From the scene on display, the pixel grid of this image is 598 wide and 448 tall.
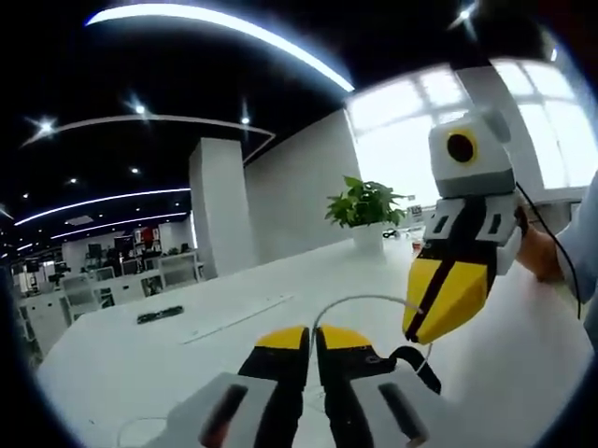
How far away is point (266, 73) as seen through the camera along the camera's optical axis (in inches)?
66.95

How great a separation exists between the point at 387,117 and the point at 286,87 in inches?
53.16

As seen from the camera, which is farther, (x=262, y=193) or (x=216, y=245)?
(x=262, y=193)

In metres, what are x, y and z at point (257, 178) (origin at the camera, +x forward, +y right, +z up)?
(3.660, -0.992, 1.078)

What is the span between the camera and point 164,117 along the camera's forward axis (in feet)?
5.34

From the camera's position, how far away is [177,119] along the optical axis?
1.79m

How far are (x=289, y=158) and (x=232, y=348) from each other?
3190 mm

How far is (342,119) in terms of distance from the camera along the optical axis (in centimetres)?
240.3

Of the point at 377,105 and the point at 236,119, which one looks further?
the point at 236,119

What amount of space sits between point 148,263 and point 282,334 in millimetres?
3691

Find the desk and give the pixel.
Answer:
(139, 359)

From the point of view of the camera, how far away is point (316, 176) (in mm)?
2799

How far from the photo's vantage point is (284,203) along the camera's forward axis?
325.9cm

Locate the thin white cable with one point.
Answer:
(363,296)

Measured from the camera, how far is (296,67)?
1.70 m

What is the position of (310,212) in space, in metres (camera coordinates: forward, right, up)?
(2.942, 0.035, 0.324)

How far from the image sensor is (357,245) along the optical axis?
907 mm

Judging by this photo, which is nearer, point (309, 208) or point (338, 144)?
point (338, 144)

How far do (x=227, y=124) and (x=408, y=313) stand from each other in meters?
3.06
